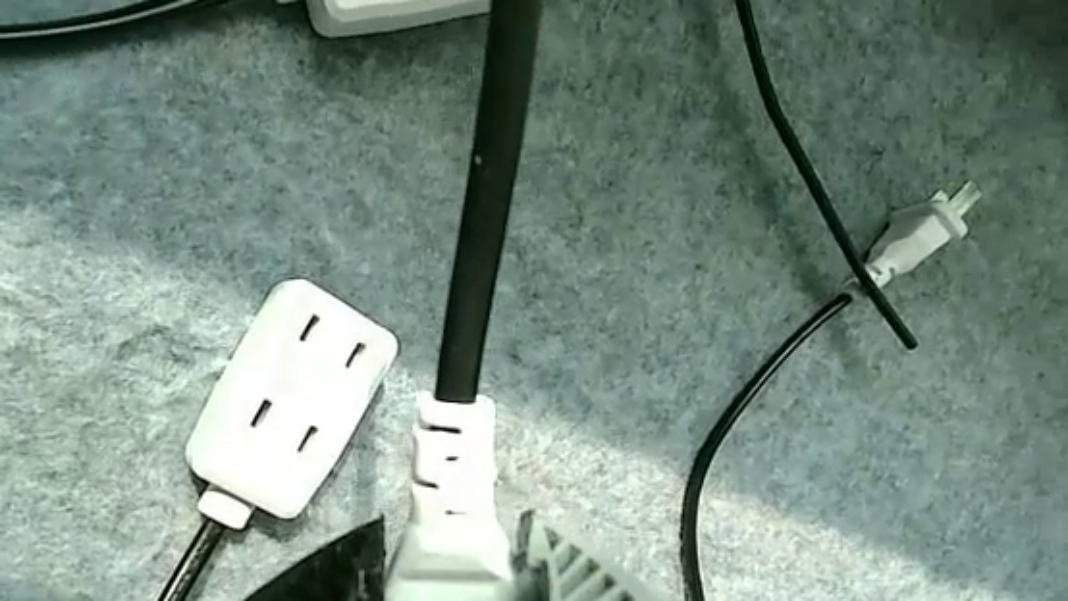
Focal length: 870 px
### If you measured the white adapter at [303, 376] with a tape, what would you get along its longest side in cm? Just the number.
5.7

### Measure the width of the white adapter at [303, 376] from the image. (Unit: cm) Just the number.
3.2

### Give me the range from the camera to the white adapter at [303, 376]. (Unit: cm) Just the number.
19.4

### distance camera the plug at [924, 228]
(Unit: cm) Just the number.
25.8

